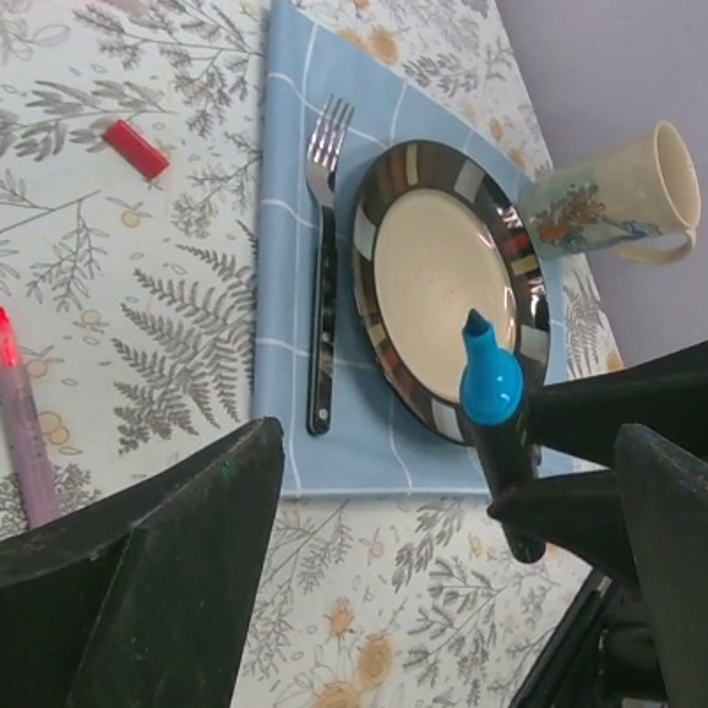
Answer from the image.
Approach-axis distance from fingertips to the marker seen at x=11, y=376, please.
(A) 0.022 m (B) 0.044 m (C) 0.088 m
C
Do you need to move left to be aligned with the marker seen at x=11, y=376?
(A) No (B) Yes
B
